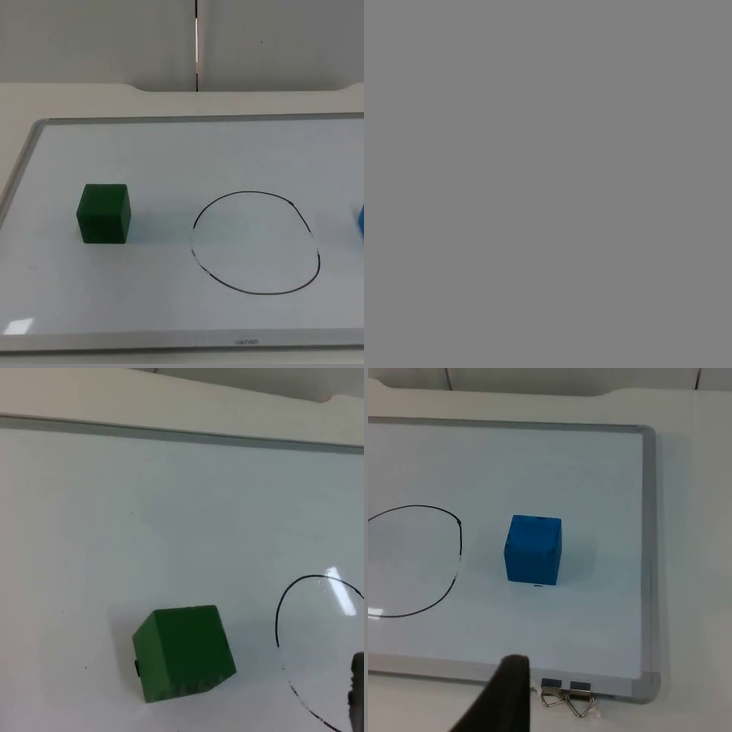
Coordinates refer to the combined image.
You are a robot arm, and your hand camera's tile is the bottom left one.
In this image, the depth of the circle at (323, 649) is roughly 41.5 centimetres.
In this image, the depth of the spot at pixel (300, 640) is roughly 41.1 centimetres.
In this image, the depth of the green cube at (184, 652) is roughly 30.2 centimetres.
